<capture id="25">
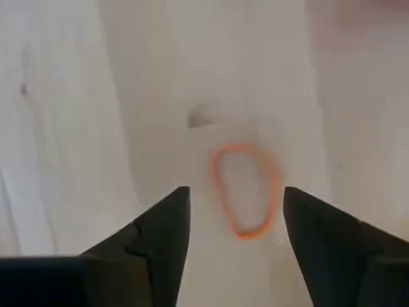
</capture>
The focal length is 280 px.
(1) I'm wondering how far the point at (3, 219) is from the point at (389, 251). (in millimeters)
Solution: The vector from the point at (389, 251) to the point at (3, 219) has a length of 245 millimeters.
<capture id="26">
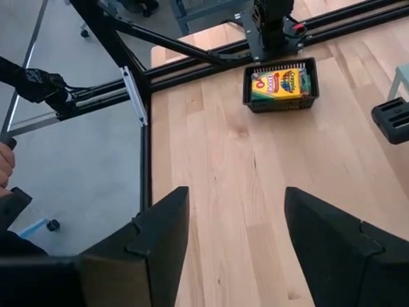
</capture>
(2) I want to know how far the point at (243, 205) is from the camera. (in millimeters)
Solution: From the viewpoint of this photo, the point at (243, 205) is 539 millimeters away.
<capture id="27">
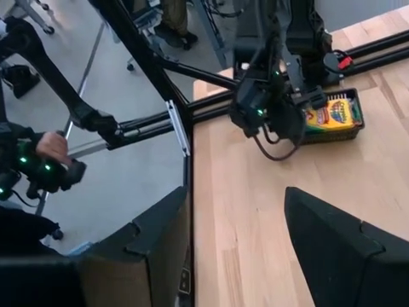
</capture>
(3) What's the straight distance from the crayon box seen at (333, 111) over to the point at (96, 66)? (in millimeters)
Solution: The real-world distance between the crayon box seen at (333, 111) and the point at (96, 66) is approximately 3210 millimeters.
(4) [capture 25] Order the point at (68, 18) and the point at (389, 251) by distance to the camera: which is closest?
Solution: For the point at (68, 18) versus the point at (389, 251), closer to the camera is the point at (389, 251).
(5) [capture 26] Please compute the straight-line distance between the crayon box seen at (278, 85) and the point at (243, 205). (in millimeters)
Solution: The vector from the crayon box seen at (278, 85) to the point at (243, 205) has a length of 261 millimeters.
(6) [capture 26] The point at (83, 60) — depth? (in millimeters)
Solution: In camera coordinates, the point at (83, 60) has a depth of 2477 millimeters.
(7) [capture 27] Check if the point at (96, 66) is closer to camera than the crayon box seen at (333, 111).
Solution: nope
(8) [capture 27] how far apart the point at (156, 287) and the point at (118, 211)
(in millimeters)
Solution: The 3D distance between the point at (156, 287) and the point at (118, 211) comes to 1943 millimeters.
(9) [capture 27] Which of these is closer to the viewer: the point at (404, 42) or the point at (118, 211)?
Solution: The nearer to the camera, of the point at (404, 42) and the point at (118, 211), is the point at (404, 42).
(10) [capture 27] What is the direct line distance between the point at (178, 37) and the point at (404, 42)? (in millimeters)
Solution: The straight-line distance between the point at (178, 37) and the point at (404, 42) is 2122 millimeters.
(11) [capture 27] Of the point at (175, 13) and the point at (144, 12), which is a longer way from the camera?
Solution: Out of the point at (175, 13) and the point at (144, 12), the one further from the camera is the point at (175, 13).
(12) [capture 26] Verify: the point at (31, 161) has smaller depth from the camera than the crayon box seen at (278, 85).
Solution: nope
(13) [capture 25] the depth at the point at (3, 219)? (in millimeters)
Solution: The point at (3, 219) sits 211 millimeters from the camera.
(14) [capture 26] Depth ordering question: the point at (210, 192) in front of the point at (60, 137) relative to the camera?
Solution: yep
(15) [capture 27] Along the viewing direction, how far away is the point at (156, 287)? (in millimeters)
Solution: The estimated depth of the point at (156, 287) from the camera is 66 millimeters.
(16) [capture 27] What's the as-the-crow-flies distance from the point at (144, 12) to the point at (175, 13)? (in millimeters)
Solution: The 3D distance between the point at (144, 12) and the point at (175, 13) comes to 380 millimeters.
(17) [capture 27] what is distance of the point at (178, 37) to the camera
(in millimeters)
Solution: The range from the camera to the point at (178, 37) is 2488 millimeters.
